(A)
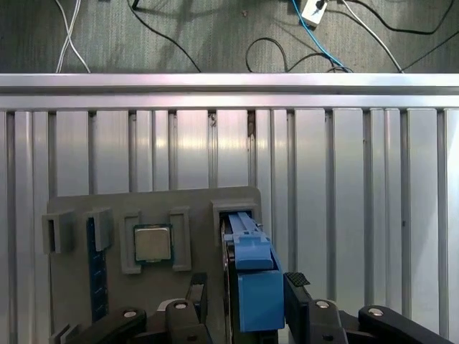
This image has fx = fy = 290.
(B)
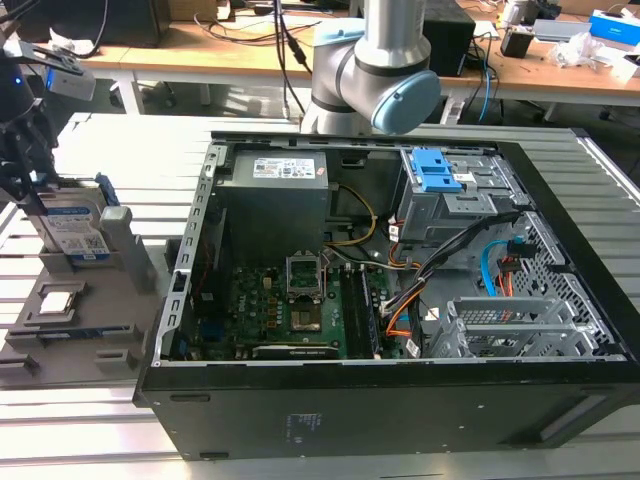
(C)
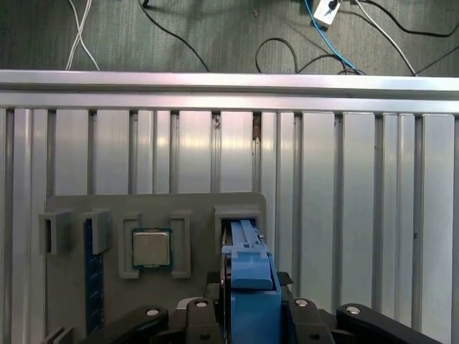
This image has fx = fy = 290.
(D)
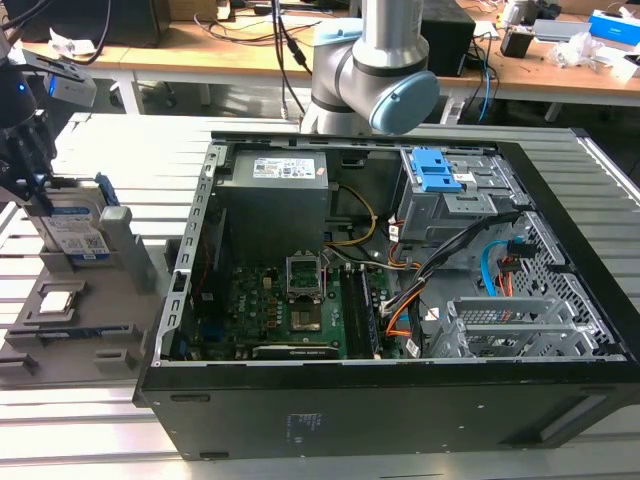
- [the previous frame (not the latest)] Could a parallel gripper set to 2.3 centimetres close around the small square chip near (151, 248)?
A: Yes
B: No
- B
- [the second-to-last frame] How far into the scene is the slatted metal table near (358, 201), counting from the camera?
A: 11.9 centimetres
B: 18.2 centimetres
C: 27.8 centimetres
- C
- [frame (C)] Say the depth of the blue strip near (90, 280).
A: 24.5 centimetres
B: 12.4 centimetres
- A
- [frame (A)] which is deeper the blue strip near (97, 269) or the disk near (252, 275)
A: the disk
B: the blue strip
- B
